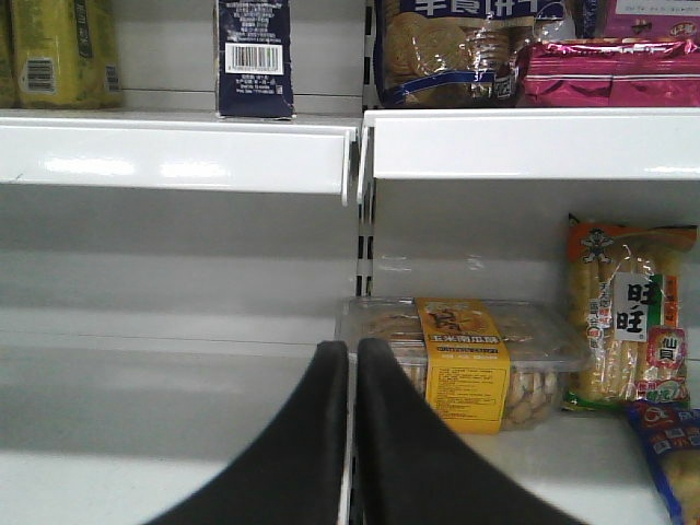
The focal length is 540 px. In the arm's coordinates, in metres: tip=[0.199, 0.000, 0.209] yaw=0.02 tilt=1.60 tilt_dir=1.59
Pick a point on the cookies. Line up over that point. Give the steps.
Cookies: pixel (255, 60)
Where the gripper would land: below the picture
Error right in the picture ≈ -0.051 m
Error up in the picture ≈ 0.210 m
Picture right, in the arm's axes = (cos(yaw), sin(yaw)) = (cos(0.02), sin(0.02)) = (1.000, 0.020)
Picture up, in the arm's axes = (-sin(yaw), cos(yaw)) = (-0.020, 1.000)
Move = error right × picture right + error up × picture up = -0.051 × (1.000, 0.020) + 0.210 × (-0.020, 1.000) = (-0.055, 0.209) m
Goal = tip + move = (0.199, 0.000) + (-0.055, 0.209) = (0.144, 0.209) m
Length of the move = √((-0.055)² + 0.209²) = 0.216 m
Lined up before the move (within 0.02 m)? 0.216 ≥ 0.02, so no
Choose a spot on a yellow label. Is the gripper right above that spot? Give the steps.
Yellow label: pixel (465, 361)
Where the gripper would land: below the picture
Error right in the picture ≈ 0.109 m
Error up in the picture ≈ 0.313 m
Picture right, in the arm's axes = (cos(yaw), sin(yaw)) = (cos(0.02), sin(0.02)) = (1.000, 0.020)
Picture up, in the arm's axes = (-sin(yaw), cos(yaw)) = (-0.020, 1.000)
Move = error right × picture right + error up × picture up = 0.109 × (1.000, 0.020) + 0.313 × (-0.020, 1.000) = (0.103, 0.315) m
Goal = tip + move = (0.199, 0.000) + (0.103, 0.315) = (0.302, 0.315) m
Length of the move = √(0.103² + 0.315²) = 0.331 m
Lined up (within 0.02 m)? 0.331 ≥ 0.02, so no
